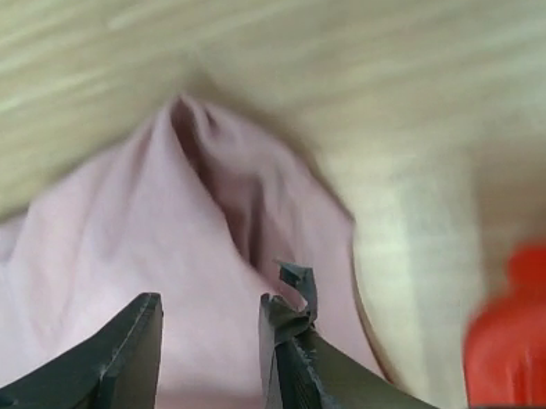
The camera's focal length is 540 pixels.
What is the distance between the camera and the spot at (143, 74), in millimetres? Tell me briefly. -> The spot at (143, 74) is at a depth of 240 millimetres.
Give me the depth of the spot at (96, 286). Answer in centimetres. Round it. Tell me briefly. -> From where the picture was taken, the spot at (96, 286) is about 27 centimetres away.
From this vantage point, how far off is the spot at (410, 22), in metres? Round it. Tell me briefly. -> Seen from the camera, the spot at (410, 22) lies at a depth of 0.21 metres.
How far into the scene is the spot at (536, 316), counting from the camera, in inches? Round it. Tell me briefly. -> Seen from the camera, the spot at (536, 316) lies at a depth of 6 inches.
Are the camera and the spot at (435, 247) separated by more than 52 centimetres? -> No
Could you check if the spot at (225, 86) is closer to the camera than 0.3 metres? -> Yes
